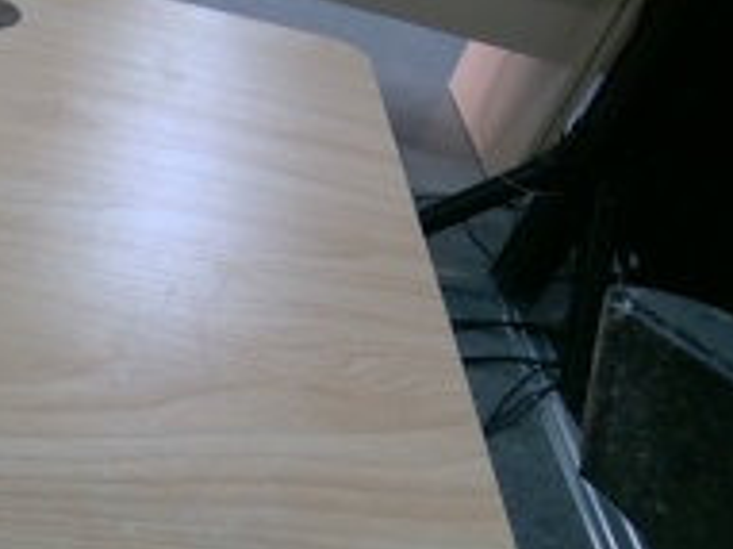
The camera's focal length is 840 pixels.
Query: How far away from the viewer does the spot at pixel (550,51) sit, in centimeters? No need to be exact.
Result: 141 cm
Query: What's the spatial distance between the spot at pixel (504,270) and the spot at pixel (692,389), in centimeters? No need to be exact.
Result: 132 cm
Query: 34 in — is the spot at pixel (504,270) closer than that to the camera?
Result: Nope
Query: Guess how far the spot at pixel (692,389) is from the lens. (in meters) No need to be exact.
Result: 0.09 m
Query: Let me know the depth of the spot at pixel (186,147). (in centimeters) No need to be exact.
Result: 40 cm
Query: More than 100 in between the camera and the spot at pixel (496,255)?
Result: Nope
